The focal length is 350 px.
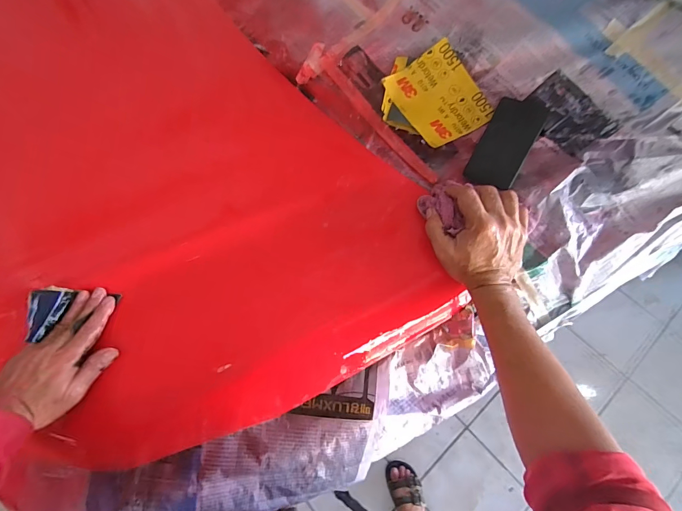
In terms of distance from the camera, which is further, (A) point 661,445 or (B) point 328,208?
(A) point 661,445

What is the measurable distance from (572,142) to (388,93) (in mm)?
269

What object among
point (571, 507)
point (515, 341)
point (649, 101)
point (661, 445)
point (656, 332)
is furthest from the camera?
point (656, 332)

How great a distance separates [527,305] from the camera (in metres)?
0.527

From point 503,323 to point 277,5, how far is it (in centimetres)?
64.9

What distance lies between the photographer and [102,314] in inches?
18.57

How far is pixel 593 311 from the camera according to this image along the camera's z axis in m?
1.400

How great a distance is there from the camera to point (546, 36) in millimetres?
478

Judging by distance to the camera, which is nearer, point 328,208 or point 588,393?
point 328,208

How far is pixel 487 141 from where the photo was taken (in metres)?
0.494

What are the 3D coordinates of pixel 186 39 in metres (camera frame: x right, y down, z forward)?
(-0.288, -0.404, 0.649)

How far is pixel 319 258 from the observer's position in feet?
1.574

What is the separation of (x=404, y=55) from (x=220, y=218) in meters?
0.374

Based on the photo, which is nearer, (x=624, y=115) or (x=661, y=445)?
(x=624, y=115)

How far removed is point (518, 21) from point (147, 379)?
2.304ft

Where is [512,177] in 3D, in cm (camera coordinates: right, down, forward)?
(24.0, -10.9, 48.7)

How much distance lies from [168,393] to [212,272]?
0.542 feet

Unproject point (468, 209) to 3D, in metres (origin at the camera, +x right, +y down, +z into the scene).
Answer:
(0.155, -0.056, 0.425)

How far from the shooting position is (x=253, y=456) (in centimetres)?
45.8

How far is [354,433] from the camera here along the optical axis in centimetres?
47.2

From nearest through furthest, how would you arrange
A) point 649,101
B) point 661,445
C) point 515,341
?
point 515,341, point 649,101, point 661,445

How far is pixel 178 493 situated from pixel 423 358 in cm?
36.3

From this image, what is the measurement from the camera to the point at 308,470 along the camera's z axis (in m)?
0.481
